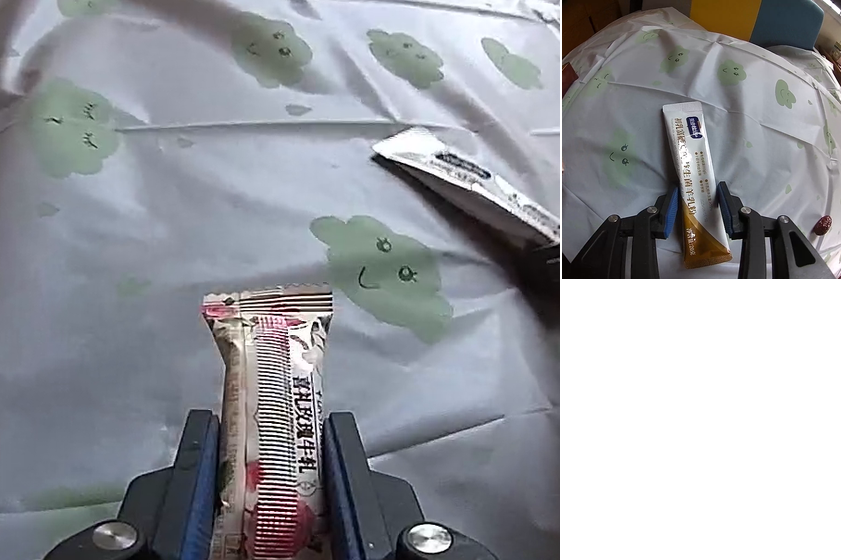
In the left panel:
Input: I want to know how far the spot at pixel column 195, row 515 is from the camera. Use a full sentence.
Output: Looking through the camera, the spot at pixel column 195, row 515 is about 8.5cm away.
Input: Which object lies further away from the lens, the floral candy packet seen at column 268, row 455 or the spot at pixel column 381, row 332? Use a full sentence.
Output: From the camera's viewpoint, the farther of the floral candy packet seen at column 268, row 455 and the spot at pixel column 381, row 332 is the spot at pixel column 381, row 332.
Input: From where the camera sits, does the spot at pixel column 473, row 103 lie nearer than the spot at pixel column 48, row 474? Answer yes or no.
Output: no
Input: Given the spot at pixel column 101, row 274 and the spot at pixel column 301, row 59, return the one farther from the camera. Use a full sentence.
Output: Between the spot at pixel column 301, row 59 and the spot at pixel column 101, row 274, the one that lies farther from the camera is the spot at pixel column 301, row 59.
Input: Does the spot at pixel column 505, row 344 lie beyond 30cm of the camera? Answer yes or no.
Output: no
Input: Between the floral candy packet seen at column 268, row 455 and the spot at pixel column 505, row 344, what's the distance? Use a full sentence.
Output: The direct distance between the floral candy packet seen at column 268, row 455 and the spot at pixel column 505, row 344 works out to 12.7cm.
